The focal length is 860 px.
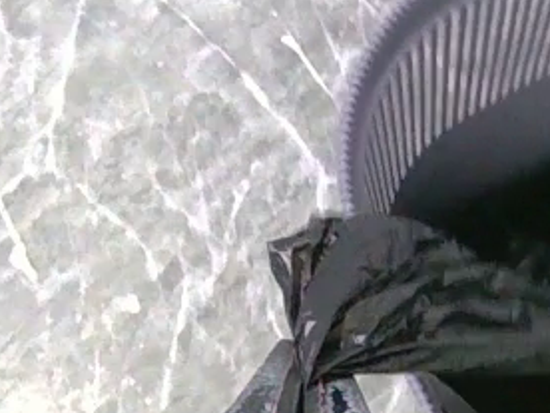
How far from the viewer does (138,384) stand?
533mm

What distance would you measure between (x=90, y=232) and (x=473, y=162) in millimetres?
283

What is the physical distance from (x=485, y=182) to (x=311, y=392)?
29.9 centimetres

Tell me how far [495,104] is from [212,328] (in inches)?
10.07

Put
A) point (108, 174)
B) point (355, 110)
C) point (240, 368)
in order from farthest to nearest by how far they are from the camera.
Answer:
point (108, 174), point (240, 368), point (355, 110)

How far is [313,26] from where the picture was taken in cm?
60.1

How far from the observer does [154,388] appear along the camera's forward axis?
1.742ft

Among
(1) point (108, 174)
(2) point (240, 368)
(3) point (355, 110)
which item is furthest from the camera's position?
(1) point (108, 174)

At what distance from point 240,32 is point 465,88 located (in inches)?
12.04

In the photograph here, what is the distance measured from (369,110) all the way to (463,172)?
5.25 inches

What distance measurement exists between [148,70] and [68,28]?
0.223 feet

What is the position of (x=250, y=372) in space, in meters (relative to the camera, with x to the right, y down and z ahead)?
(-0.014, 0.102, 0.527)

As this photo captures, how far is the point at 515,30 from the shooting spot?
307 mm

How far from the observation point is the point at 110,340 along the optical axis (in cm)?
54.4

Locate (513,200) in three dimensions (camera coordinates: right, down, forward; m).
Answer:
(0.117, -0.003, 0.412)

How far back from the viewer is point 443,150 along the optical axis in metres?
0.36

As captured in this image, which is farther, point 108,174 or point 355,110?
point 108,174

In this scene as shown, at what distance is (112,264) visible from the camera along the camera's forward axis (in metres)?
0.56

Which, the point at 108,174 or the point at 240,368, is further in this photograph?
the point at 108,174

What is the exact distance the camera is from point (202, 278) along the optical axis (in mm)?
551

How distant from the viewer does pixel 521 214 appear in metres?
0.41

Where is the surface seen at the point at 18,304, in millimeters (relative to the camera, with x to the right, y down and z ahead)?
(-161, 63, 560)
